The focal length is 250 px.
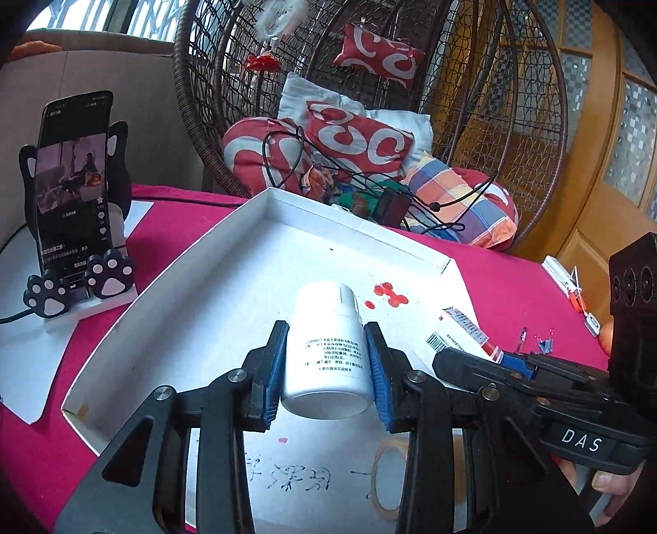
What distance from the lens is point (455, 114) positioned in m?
0.728

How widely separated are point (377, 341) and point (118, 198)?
0.247 m

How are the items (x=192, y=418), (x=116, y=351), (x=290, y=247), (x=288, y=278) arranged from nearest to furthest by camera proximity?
(x=192, y=418)
(x=116, y=351)
(x=288, y=278)
(x=290, y=247)

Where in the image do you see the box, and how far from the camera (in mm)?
(464, 327), 118 mm

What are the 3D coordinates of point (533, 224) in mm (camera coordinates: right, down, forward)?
(548, -115, 490)

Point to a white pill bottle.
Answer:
(327, 349)

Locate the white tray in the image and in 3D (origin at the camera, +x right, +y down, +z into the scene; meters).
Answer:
[255,230], at (-0.080, -0.043, 0.278)

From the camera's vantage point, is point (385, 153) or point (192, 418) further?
point (385, 153)

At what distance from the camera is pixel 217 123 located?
0.415 m

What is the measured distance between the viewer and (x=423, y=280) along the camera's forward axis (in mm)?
302

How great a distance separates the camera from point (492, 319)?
11.20 inches

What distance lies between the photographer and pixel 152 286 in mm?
132

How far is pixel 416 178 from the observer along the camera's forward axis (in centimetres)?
67.1

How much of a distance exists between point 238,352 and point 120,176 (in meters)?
0.192

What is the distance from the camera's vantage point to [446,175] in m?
0.596

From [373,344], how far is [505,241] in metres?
0.529

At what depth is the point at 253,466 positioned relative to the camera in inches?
4.13

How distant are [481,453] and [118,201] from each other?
0.295 meters

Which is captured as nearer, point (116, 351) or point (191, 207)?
point (116, 351)

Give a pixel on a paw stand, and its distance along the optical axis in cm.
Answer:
(110,275), 13.2 cm

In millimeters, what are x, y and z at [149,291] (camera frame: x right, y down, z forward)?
(-110, 14, 130)
